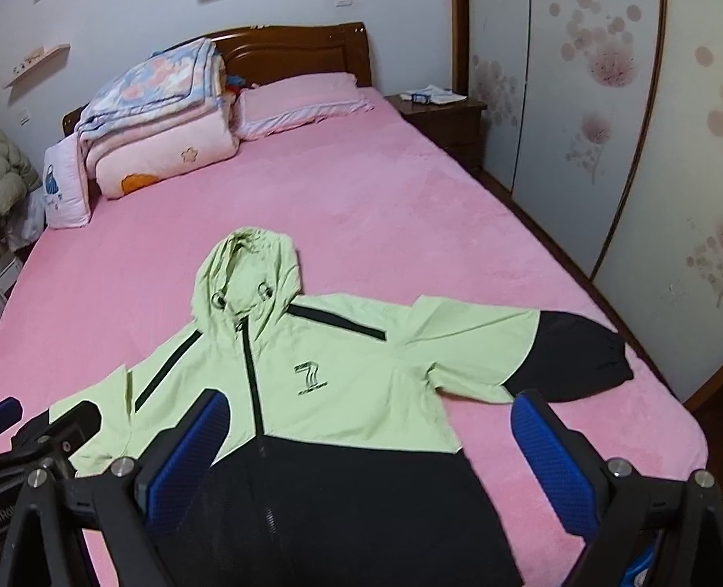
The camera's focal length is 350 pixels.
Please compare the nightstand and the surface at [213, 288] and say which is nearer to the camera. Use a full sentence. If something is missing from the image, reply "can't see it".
Between the nightstand and the surface at [213, 288], the one more in the foreground is the surface at [213, 288].
